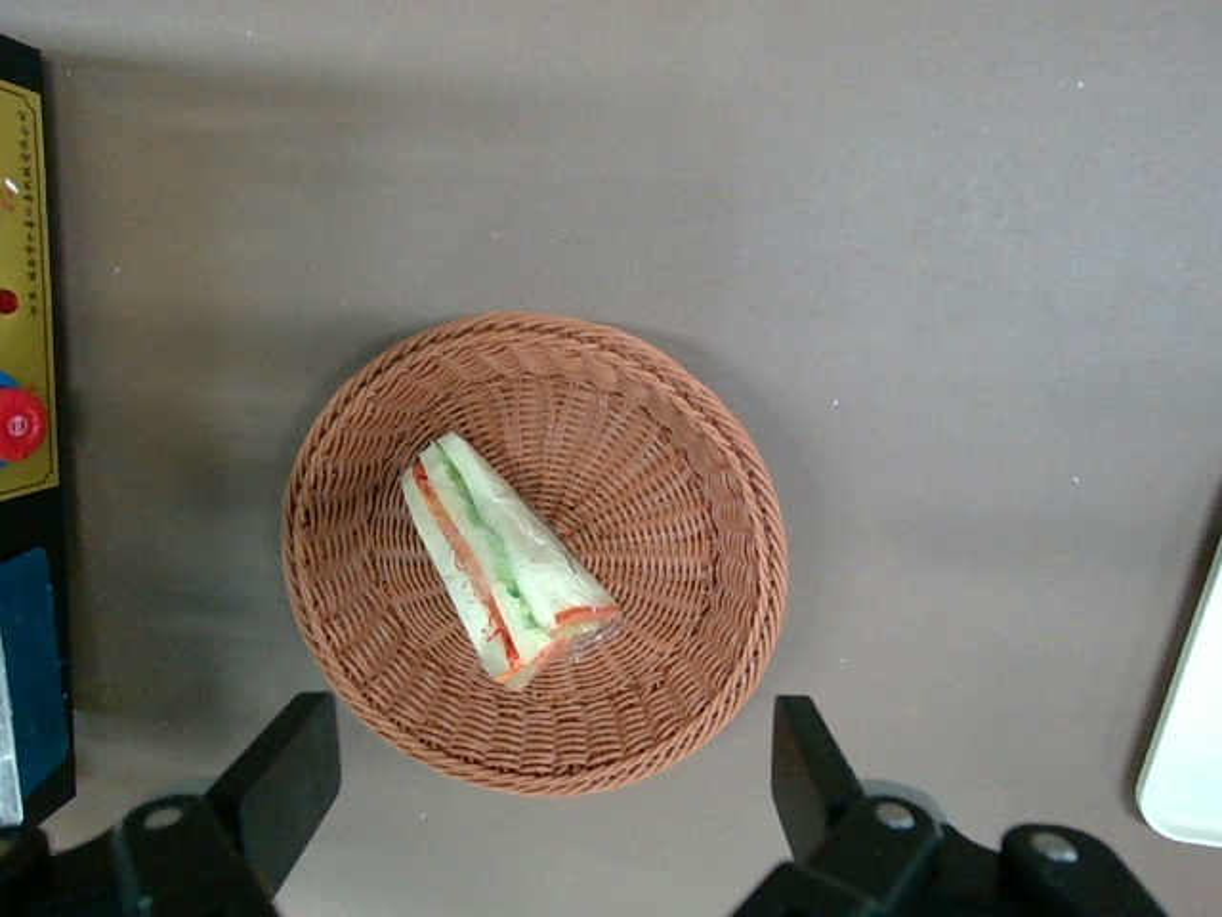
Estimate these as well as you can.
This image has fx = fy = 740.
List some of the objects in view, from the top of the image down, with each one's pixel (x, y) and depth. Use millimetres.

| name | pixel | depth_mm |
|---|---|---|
| brown wicker basket | [644, 472] | 442 |
| wrapped sandwich | [522, 598] | 370 |

